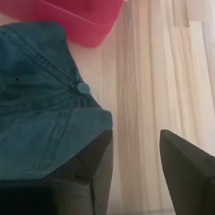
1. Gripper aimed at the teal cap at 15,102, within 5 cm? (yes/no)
No.
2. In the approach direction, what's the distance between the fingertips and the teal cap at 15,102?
95 mm.
